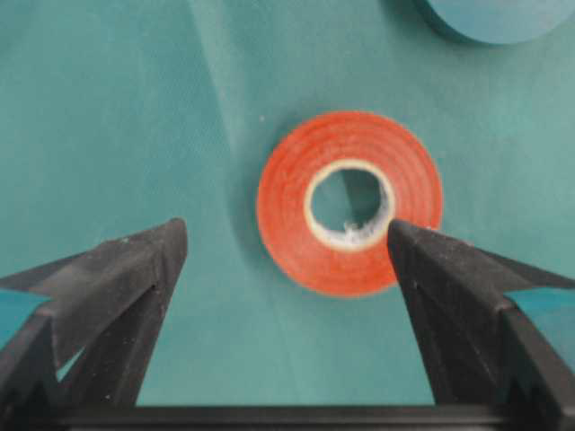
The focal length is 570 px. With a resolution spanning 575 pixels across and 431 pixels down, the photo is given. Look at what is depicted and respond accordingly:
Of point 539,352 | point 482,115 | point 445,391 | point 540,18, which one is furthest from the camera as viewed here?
point 482,115

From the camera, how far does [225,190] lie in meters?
0.245

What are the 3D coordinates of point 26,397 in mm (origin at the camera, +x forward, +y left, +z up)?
(89, 40, -29)

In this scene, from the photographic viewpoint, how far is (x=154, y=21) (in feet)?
0.766

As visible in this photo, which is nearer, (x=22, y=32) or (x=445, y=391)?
(x=445, y=391)

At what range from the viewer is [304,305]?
25.3 cm

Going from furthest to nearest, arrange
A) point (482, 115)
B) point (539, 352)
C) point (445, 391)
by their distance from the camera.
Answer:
point (482, 115) > point (445, 391) > point (539, 352)

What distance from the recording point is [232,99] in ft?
0.783

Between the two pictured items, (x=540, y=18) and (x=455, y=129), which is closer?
(x=540, y=18)

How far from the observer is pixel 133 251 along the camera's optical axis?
0.131m

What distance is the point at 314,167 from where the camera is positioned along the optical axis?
0.732ft

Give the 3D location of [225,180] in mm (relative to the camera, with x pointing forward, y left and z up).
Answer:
(244, 23, 13)

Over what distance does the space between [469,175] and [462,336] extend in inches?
5.04

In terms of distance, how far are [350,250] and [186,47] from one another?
0.351 feet

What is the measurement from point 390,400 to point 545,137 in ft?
0.443

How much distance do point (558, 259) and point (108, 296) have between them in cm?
20.9

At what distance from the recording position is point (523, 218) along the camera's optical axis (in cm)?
24.8

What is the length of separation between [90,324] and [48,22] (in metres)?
0.172

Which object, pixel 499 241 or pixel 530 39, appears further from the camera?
pixel 499 241

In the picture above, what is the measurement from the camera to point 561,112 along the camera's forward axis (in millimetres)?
241

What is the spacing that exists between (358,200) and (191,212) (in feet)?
0.236

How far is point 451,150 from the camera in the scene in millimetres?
243

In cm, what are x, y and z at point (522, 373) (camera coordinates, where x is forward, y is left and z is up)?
(8.8, -3.8, -2.5)
